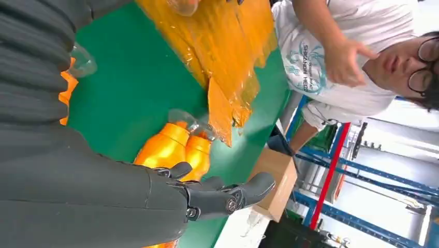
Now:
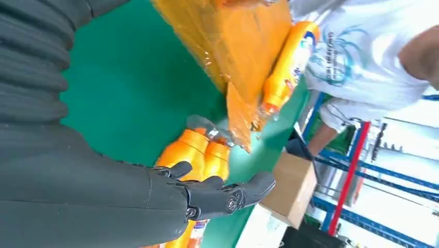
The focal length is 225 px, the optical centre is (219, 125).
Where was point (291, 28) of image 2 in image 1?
[273, 28]
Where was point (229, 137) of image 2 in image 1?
[210, 131]
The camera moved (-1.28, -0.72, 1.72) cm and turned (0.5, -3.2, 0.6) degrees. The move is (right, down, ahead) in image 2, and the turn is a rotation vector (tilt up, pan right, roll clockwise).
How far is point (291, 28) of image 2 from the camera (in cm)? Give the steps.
Match in image 1: (273, 28)
Lens distortion: small
With the camera's turn undone = (273, 28) rotated by (-0.5, 3.2, -0.6) degrees = (285, 28)
Disparity in x = 285 - 291 = -6 px, too small to triangulate
Estimated depth ≈ 63.8 cm
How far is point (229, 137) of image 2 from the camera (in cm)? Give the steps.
Match in image 1: (210, 131)
Lens distortion: small
With the camera's turn undone = (210, 131) rotated by (-0.5, 3.2, -0.6) degrees = (223, 133)
Disparity in x = 223 - 229 = -6 px, too small to triangulate
Estimated depth ≈ 45.4 cm
